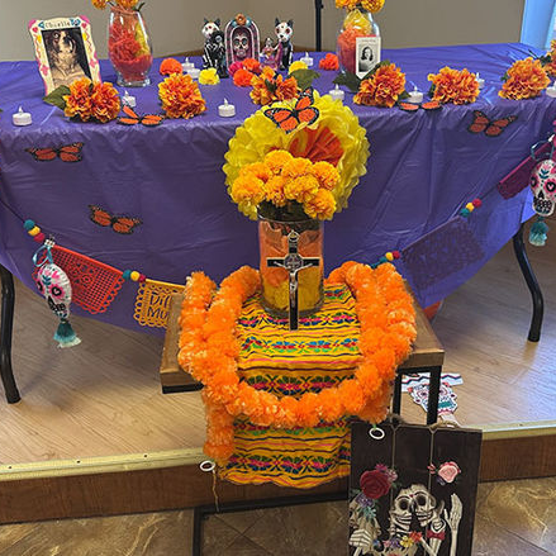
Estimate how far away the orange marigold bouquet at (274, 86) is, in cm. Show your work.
Edge pixels: (249, 92), (298, 92)
Physical size ≈ 13.2 cm
Size in pixels = 298 − 249 = 49 px
Focal length ≈ 680 px
Depth = focal length × physical size / size in pixels = 680 × 13.2 / 49 = 183.2 cm
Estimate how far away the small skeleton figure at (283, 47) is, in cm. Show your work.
Edge pixels: (284, 20), (284, 70)
Physical size ≈ 16.5 cm
Size in pixels = 70 − 20 = 50 px
Depth = focal length × physical size / size in pixels = 680 × 16.5 / 50 = 224.4 cm
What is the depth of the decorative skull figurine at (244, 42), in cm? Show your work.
Edge pixels: (241, 13), (241, 62)
Physical size ≈ 15.9 cm
Size in pixels = 62 − 13 = 49 px
Depth = focal length × physical size / size in pixels = 680 × 15.9 / 49 = 220.7 cm
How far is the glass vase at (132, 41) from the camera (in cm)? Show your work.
Edge pixels: (119, 6), (134, 87)
Physical size ≈ 23.6 cm
Size in pixels = √((134 − 119)² + (87 − 6)²) = 82 px
Depth = focal length × physical size / size in pixels = 680 × 23.6 / 82 = 195.7 cm
